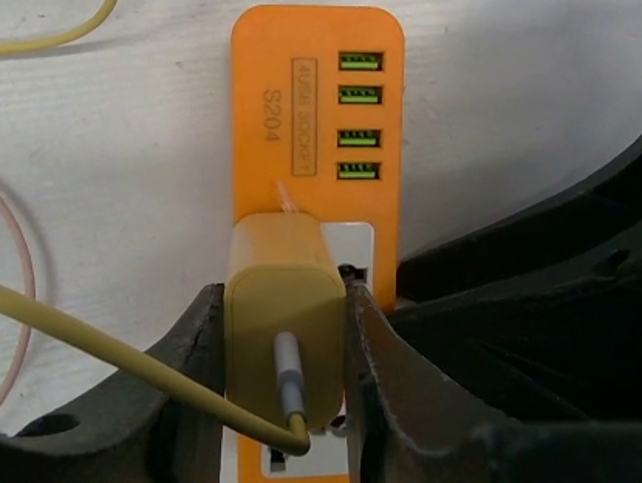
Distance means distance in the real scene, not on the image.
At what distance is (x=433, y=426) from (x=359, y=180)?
108 mm

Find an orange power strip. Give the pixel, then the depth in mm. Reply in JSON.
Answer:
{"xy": [316, 144], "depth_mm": 168}

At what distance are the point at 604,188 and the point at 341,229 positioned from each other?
0.270 feet

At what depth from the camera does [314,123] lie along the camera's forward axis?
166 mm

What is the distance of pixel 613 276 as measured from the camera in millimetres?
134

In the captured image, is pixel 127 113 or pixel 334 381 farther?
pixel 127 113

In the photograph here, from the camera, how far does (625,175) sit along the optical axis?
0.180 meters

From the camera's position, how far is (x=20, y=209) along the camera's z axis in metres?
0.196

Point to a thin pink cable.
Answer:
(27,260)

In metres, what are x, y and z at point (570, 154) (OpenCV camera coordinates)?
(0.095, -0.033, 0.227)

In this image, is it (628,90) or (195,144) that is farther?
(628,90)

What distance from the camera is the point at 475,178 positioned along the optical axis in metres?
0.222

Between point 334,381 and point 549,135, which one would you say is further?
point 549,135

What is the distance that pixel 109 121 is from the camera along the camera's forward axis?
0.641 ft

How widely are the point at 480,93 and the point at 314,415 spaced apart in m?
0.135

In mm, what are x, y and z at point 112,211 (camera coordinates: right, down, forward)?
(-70, -10, 201)

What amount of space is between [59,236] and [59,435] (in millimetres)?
143

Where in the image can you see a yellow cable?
(6,302)

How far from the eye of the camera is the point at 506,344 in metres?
0.156

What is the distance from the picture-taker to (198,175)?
204 millimetres
